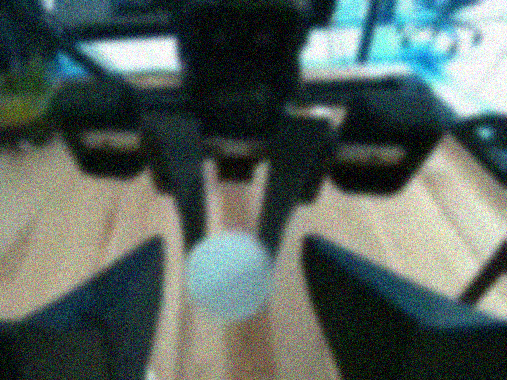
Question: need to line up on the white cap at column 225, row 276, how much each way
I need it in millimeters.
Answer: For the TCP to aim directly at the white cap at column 225, row 276, the required in-plane correction is 5 mm to the left and 2 mm down.

